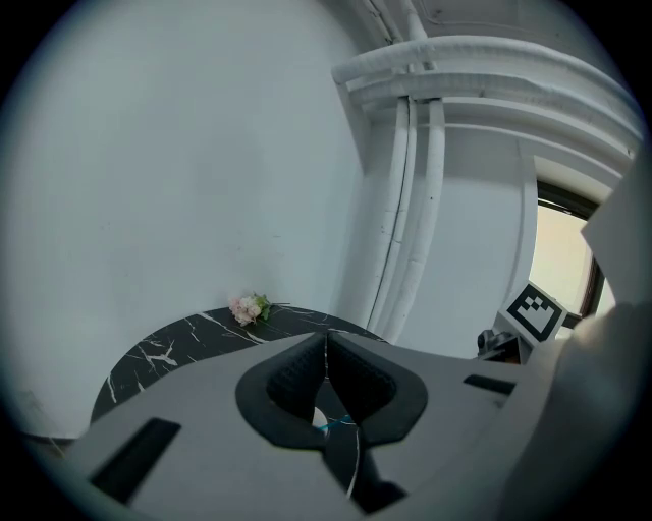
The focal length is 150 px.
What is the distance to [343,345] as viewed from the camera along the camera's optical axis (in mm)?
86

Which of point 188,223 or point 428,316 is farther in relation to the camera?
point 428,316

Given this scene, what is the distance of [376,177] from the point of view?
105.1cm

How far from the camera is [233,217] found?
49.6 cm

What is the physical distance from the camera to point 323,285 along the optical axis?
3.357ft

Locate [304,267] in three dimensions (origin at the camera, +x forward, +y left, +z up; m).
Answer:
(0.838, 0.118, -0.045)

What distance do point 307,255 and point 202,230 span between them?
0.519m

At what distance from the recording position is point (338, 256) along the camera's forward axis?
3.568ft

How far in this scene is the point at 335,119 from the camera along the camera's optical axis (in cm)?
72.5

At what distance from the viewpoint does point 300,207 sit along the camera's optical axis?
716 millimetres

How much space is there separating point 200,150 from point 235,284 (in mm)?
494

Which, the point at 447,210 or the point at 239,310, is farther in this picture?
the point at 447,210

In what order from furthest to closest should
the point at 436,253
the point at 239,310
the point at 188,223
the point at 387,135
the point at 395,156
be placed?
the point at 387,135 > the point at 436,253 > the point at 395,156 > the point at 239,310 > the point at 188,223

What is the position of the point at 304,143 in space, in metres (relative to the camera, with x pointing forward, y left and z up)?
(0.627, 0.102, 0.546)

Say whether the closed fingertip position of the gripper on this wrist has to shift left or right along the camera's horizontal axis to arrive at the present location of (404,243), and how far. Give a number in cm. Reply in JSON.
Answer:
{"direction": "right", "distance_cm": 42.9}

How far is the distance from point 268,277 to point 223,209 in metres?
0.345

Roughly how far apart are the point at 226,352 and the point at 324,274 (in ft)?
2.396

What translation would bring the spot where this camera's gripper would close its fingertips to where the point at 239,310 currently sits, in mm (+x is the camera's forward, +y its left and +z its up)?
(368, 304, -126)

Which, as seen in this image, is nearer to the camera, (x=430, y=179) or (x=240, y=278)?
(x=240, y=278)

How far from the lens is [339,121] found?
0.752m

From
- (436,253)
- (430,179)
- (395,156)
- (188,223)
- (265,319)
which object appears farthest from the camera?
(436,253)

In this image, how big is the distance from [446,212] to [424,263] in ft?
1.360

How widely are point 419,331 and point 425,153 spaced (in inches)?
47.94

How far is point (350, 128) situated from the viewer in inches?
33.30

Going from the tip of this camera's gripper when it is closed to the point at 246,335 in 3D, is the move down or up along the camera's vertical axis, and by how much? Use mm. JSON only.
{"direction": "down", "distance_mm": 191}

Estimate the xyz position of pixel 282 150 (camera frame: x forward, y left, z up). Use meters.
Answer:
(0.560, 0.181, 0.461)

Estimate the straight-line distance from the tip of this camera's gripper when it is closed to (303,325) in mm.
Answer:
500
